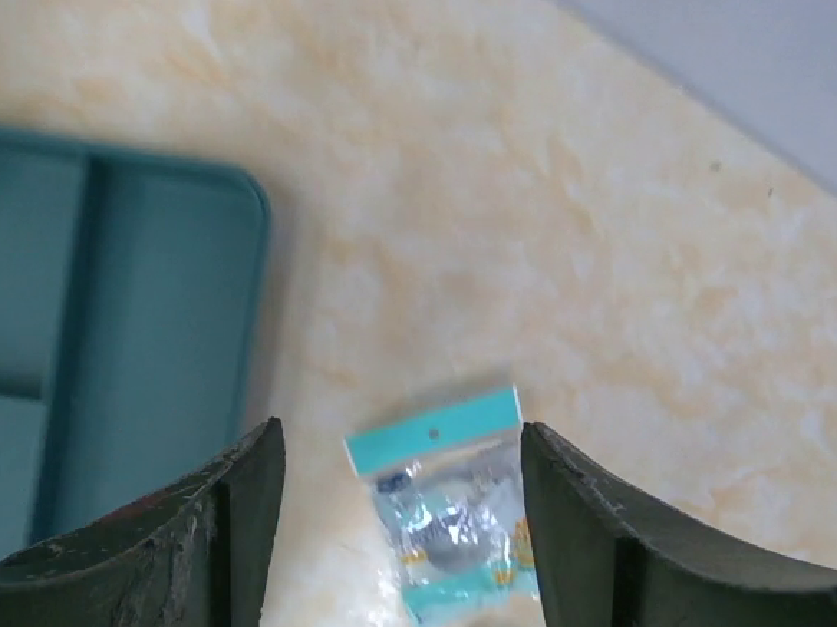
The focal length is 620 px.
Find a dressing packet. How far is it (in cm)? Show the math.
Location: (437, 462)
Edge pixels: (429, 413), (492, 606)
Size in the image = sqrt((492 - 429)^2 + (606 - 413)^2) = 203 px
True size: about 9.1 cm
Depth = focal length * true size / size in the image = 620 * 9.1 / 203 = 27.8 cm
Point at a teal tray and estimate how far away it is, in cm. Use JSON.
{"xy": [65, 254], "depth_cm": 27.1}
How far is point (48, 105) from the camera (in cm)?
27.4
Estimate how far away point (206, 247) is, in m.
0.278
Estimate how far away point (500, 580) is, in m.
0.277
